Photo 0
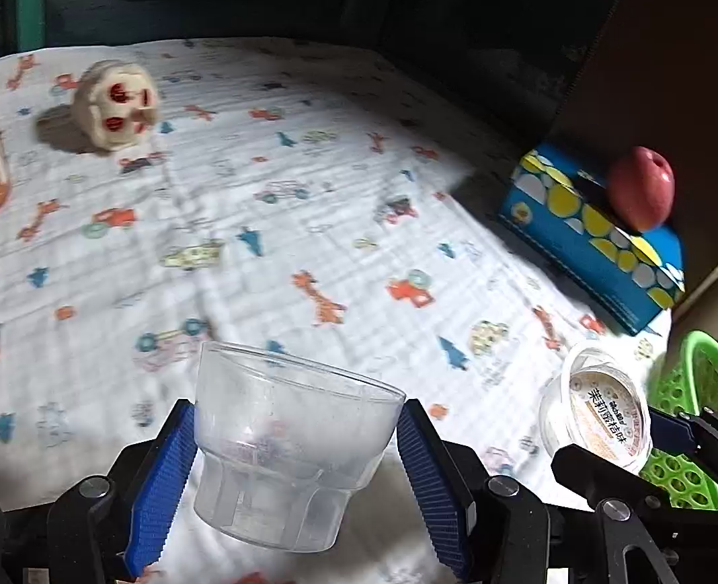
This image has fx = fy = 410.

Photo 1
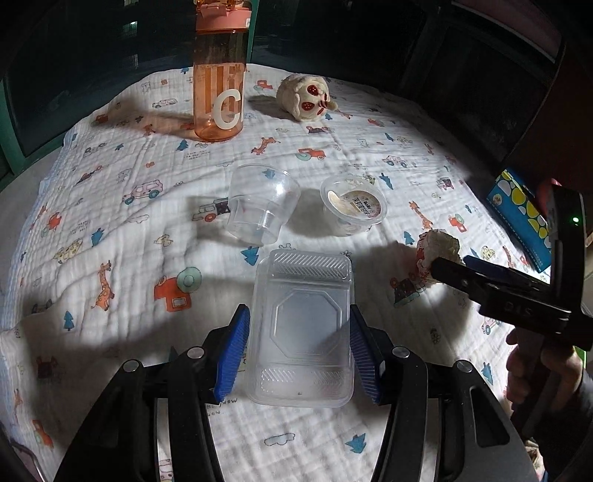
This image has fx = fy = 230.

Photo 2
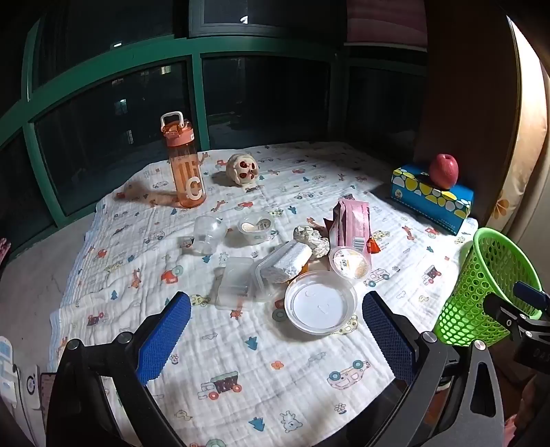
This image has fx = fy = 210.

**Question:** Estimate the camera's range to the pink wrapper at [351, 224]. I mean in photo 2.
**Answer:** The picture puts the pink wrapper at [351, 224] at a depth of 34.0 cm.

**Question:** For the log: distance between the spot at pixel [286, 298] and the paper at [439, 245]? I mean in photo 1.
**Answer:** Taking depth into account, the spot at pixel [286, 298] and the paper at [439, 245] are 14.5 cm apart.

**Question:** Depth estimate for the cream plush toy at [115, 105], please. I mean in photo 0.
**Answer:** Seen from the camera, the cream plush toy at [115, 105] lies at a depth of 29.0 cm.

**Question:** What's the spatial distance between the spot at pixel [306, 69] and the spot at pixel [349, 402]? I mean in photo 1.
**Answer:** Measured point to point, the spot at pixel [306, 69] and the spot at pixel [349, 402] are 67.4 cm apart.

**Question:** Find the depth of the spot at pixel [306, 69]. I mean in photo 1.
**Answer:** As far as I can tell, the spot at pixel [306, 69] is 45.9 cm from the camera.

